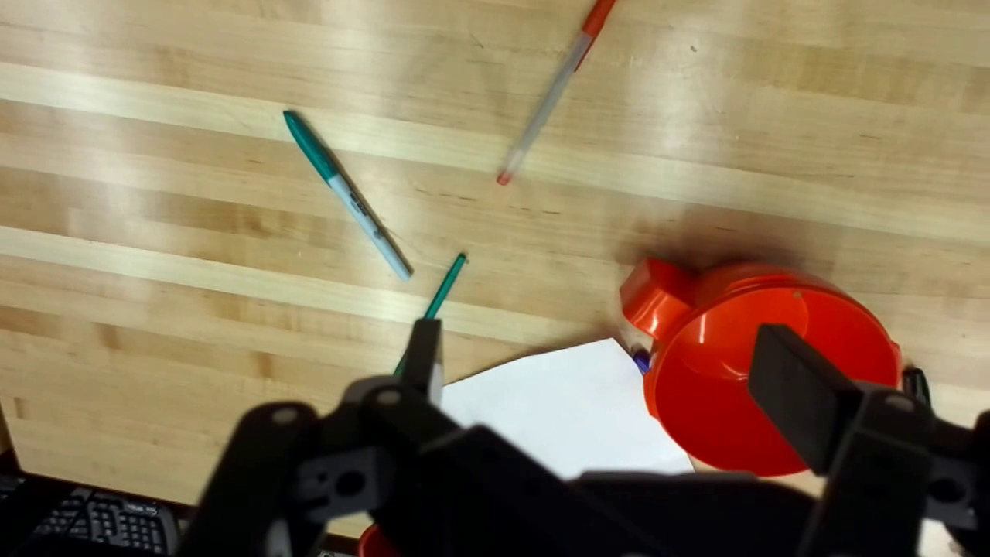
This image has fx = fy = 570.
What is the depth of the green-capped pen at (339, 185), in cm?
39.8
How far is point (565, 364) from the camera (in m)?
0.45
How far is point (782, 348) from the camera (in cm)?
14.3
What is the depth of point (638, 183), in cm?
38.5
